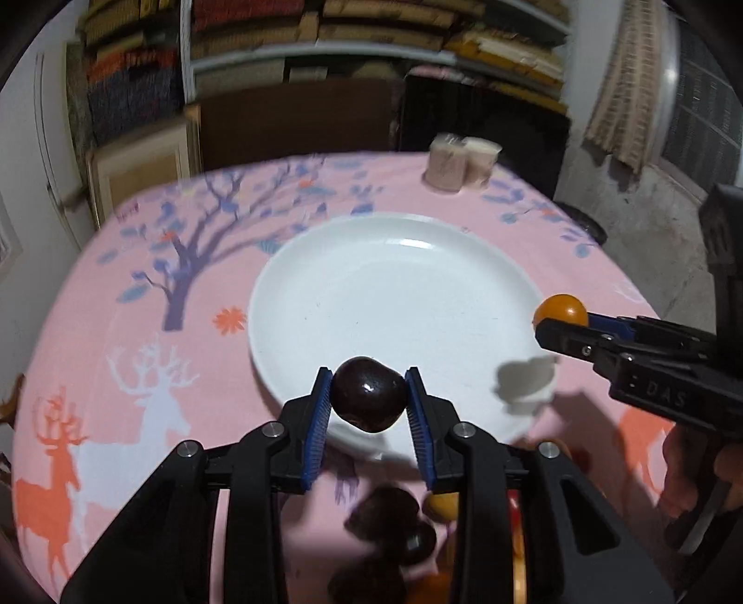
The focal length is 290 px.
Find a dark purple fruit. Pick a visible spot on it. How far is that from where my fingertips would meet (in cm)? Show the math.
Where the fingertips would meet: at (366, 380), depth ≈ 13.1 cm
Dark purple fruit: at (367, 393), depth ≈ 10.2 cm
Forward = object depth - fingertip depth = 10.2 - 13.1 = -2.9 cm
Right of the fingertips ≈ 0.0 cm
Down from the fingertips ≈ -0.3 cm
Distance = sqrt(forward^2 + right^2 + down^2) = sqrt((-2.9)^2 + 0.0^2 + (-0.3)^2) = 2.9 cm
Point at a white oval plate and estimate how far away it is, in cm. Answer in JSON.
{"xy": [400, 290], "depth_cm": 27.0}
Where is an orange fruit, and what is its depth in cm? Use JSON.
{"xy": [563, 307], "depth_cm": 14.5}
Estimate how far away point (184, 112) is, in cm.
79.0
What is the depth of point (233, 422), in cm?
17.7
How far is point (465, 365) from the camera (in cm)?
21.6
